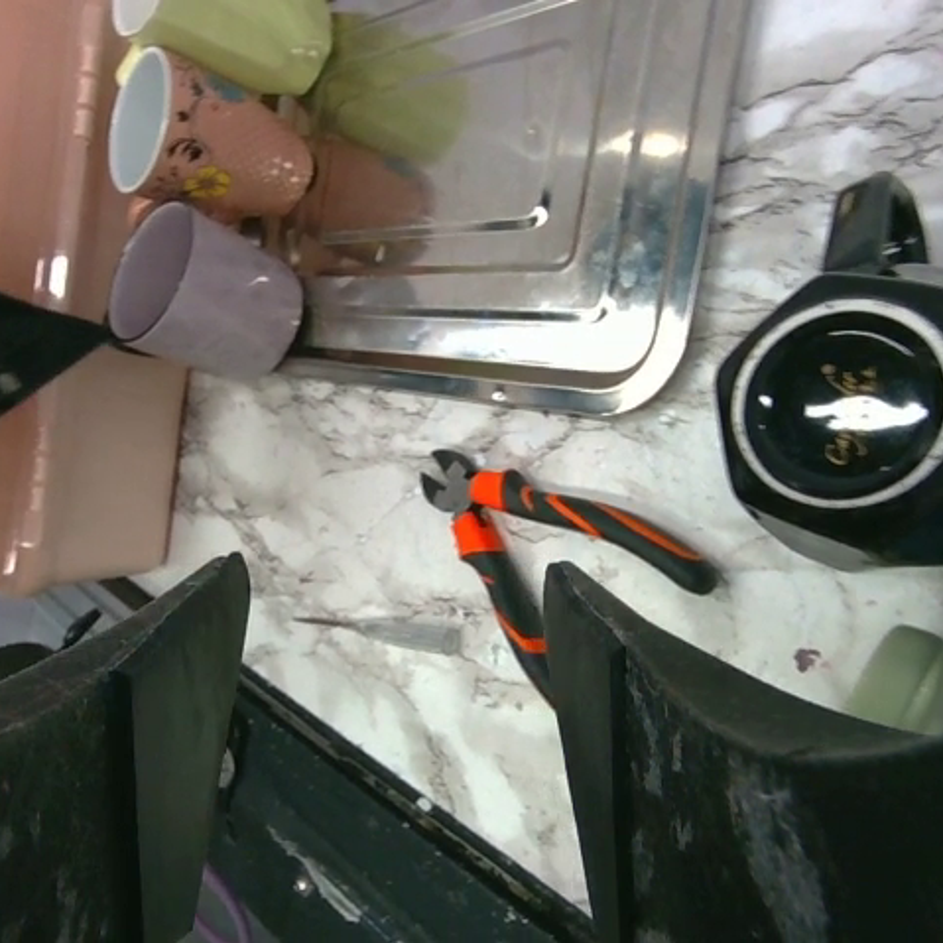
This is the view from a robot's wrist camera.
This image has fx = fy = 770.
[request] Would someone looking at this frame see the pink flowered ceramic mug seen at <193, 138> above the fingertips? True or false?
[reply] true
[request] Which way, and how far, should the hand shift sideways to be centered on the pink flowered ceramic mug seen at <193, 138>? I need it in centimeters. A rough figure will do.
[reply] 12 centimetres to the left
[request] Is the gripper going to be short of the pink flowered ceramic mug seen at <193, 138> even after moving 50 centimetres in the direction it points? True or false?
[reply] false
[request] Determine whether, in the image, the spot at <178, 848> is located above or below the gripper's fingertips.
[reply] below
